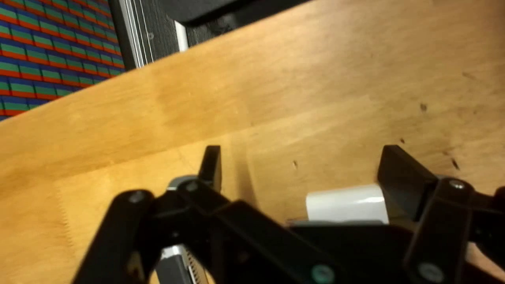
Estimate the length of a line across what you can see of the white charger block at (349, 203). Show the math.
Real size ≈ 4.2 cm
Opposite edges: (305, 203), (385, 203)
Size in the image = 385 - 305 = 80 px
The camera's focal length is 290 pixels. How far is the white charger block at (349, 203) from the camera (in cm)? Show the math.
Distance from the camera = focal length × real size / size in the image = 290 × 4.2 / 80 = 15.2 cm
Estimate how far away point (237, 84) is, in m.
0.204
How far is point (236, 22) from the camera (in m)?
0.213
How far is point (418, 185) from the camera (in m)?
0.127
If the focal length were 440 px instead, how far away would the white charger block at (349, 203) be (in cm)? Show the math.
Distance from the camera = focal length × real size / size in the image = 440 × 4.2 / 80 = 23.1 cm
